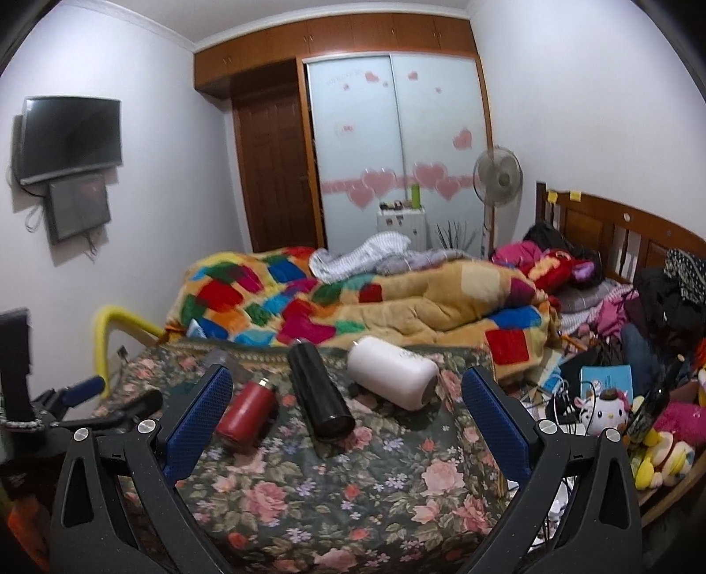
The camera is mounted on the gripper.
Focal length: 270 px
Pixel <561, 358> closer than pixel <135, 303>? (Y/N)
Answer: Y
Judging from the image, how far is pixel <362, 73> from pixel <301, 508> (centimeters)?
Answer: about 248.7 centimeters
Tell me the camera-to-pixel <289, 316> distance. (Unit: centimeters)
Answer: about 79.4 centimeters
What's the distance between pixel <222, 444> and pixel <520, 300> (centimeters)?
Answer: about 82.3 centimeters
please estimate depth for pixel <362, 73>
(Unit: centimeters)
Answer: about 167.8 centimeters
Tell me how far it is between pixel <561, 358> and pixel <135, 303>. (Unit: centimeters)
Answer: about 205.0 centimeters
